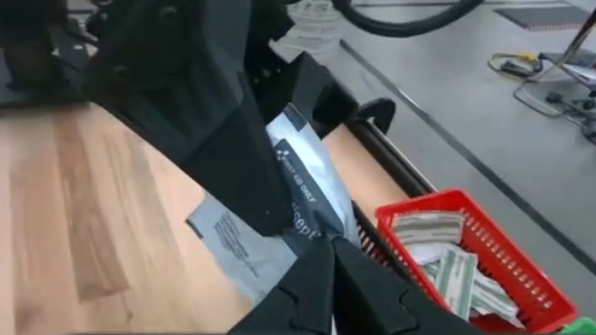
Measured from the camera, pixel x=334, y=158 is 49.7 cm away.
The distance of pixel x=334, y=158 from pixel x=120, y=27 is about 39.0 cm.
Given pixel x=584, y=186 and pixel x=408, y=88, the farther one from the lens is pixel x=408, y=88.
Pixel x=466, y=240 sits 39.8 cm from the camera.
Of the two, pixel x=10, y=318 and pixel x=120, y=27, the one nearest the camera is pixel x=120, y=27.
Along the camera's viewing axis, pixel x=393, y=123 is 217.6 cm out.
